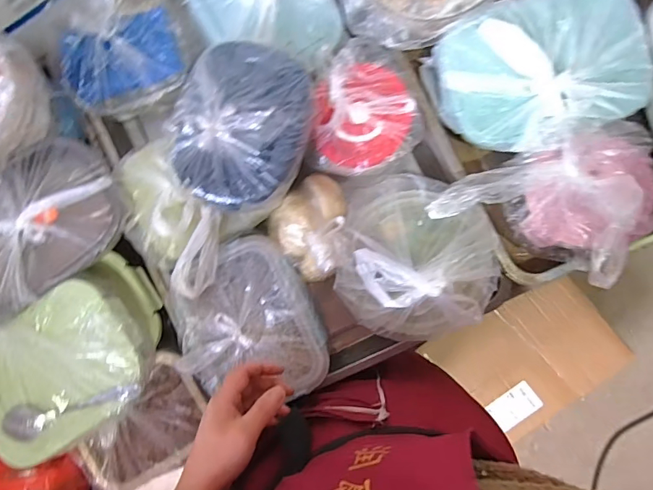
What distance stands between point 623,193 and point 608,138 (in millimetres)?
75

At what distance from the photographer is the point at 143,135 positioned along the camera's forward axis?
593 mm

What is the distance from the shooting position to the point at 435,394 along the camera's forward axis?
1.752ft

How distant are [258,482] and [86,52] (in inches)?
21.25

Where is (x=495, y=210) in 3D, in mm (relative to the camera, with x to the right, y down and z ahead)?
(192, -39, 539)

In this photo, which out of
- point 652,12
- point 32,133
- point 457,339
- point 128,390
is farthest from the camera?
point 457,339

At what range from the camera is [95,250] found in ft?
1.501

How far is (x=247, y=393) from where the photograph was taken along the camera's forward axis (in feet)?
1.372

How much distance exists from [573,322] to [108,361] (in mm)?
1062

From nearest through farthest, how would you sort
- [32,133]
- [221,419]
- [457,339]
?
[221,419], [32,133], [457,339]

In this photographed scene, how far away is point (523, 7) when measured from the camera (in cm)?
51.4

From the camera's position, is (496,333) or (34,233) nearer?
(34,233)

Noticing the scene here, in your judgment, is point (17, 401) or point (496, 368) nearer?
point (17, 401)

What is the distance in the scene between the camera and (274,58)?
47.1 cm

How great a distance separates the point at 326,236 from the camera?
19.33 inches

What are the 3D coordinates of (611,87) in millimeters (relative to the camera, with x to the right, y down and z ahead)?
(290, -162, 497)

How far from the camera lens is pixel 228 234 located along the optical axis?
0.511m

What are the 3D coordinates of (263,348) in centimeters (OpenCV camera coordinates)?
(-7.5, 11.9, 49.5)

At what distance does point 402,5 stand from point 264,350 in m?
0.414

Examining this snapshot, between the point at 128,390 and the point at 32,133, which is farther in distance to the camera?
the point at 32,133

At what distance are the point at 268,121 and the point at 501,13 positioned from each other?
0.934ft

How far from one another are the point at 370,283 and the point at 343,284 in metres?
0.059

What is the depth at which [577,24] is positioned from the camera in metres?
0.502
